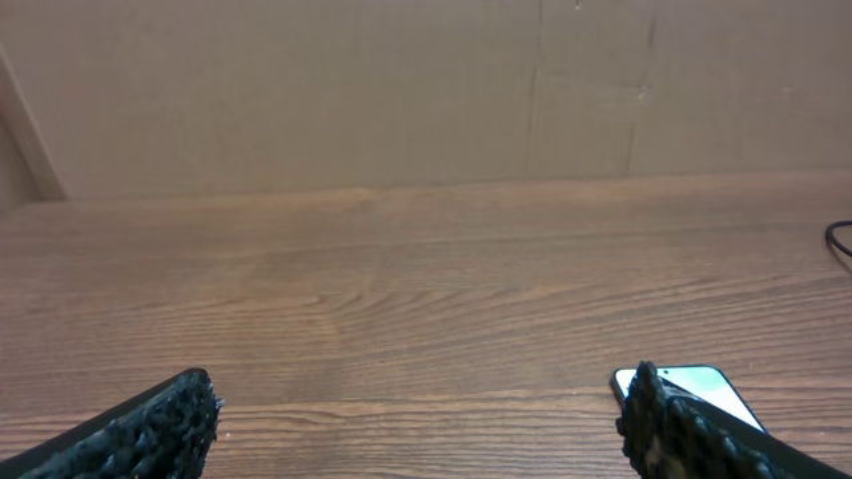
the phone approach depth from the jaw tips (centimeters): 15
left or right from the fingertips to the phone: right
